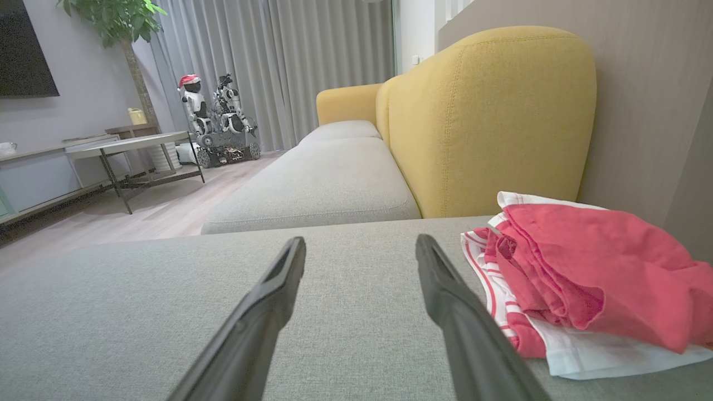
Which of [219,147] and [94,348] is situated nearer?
[94,348]

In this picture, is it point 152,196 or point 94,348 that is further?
point 152,196

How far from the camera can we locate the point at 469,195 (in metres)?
0.567

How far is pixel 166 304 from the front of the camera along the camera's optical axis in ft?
1.015

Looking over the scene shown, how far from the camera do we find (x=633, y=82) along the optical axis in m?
0.445

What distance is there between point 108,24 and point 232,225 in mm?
3309

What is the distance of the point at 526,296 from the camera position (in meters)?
0.229

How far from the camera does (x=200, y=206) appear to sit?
6.149 feet

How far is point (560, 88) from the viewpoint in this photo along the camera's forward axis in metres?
0.475

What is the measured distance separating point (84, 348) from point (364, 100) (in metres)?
2.812

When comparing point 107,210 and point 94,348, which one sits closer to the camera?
point 94,348

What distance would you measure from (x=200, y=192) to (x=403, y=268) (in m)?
2.276

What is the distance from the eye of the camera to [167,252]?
0.444m

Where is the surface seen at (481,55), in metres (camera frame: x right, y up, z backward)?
(0.221, 0.298, -0.480)

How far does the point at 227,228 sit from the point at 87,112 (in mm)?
2971

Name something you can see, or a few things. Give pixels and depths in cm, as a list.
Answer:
- low table (133,145): 180.2 cm
- red cap (189,79): 321.8 cm
- room grey curtains (312,55): 335.8 cm

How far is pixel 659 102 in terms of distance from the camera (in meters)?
0.403

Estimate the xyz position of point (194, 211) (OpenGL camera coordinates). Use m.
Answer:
(-1.054, 0.072, -1.775)
